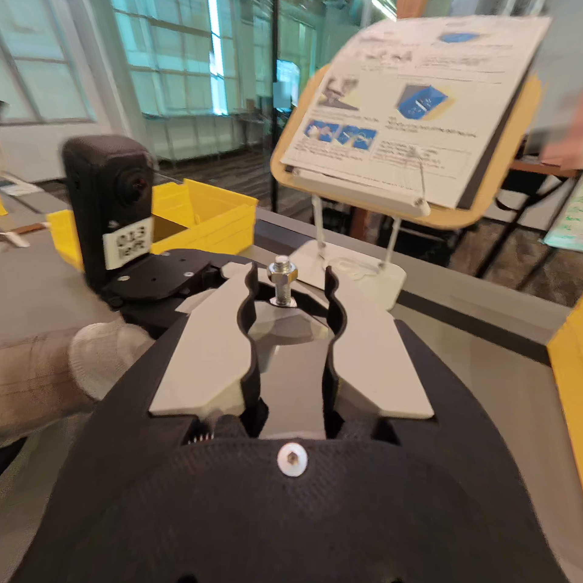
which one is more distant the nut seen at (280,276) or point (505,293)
point (505,293)

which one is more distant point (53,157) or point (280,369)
point (53,157)

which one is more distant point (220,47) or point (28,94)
point (220,47)

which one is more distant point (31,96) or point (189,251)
point (31,96)

